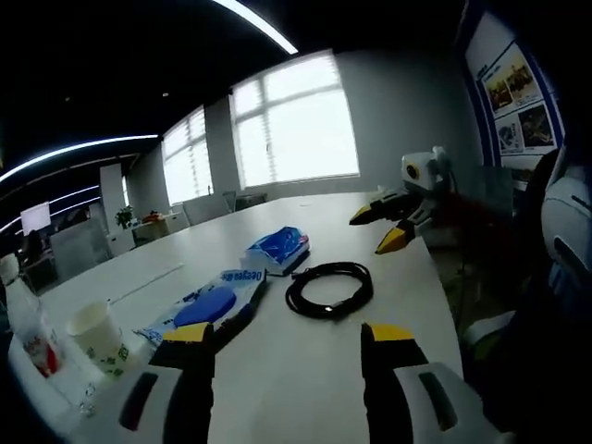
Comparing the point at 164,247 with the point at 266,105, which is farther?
the point at 266,105

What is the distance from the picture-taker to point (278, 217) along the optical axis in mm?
915

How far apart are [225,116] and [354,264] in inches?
128.40

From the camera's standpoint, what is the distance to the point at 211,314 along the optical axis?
22.1 centimetres

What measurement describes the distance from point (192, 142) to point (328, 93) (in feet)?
8.90

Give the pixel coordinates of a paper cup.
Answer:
(98,337)

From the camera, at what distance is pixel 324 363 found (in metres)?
0.16

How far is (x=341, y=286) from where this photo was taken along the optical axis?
28.4 centimetres

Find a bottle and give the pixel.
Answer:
[28,324]

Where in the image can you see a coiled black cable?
[329, 289]

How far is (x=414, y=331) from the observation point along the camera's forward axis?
164 mm

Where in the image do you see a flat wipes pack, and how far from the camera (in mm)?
(211, 301), 257 mm

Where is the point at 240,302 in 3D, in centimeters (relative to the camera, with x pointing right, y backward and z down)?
(-7.1, -24.7, 9.3)

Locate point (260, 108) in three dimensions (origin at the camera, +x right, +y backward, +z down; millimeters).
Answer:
(-489, -2409, -1829)

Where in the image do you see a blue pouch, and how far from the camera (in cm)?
(277, 248), 38.6 cm

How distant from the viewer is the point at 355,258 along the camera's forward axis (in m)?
0.37

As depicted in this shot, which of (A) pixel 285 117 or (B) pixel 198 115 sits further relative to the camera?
(B) pixel 198 115

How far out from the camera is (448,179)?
22.3cm

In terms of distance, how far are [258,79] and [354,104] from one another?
157.2 centimetres

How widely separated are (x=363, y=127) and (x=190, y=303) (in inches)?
90.33

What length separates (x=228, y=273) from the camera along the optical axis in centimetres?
34.1

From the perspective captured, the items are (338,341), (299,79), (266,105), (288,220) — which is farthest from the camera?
(266,105)
